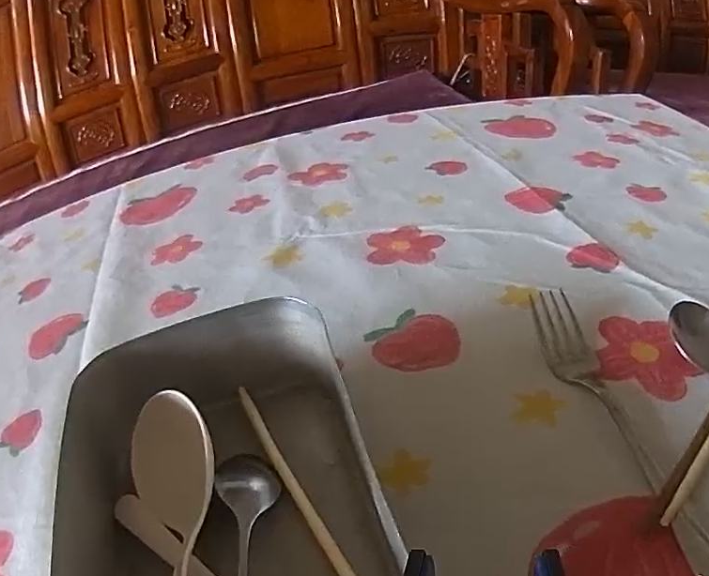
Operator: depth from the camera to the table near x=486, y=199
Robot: 45.1 centimeters, roughly.
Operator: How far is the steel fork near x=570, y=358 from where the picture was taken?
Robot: 28.3 centimeters.
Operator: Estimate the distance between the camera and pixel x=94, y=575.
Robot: The depth is 18.9 centimeters.
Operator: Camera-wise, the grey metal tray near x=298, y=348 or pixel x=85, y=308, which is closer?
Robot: The grey metal tray near x=298, y=348.
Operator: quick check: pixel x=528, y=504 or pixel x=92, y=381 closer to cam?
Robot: Pixel x=528, y=504 is closest.
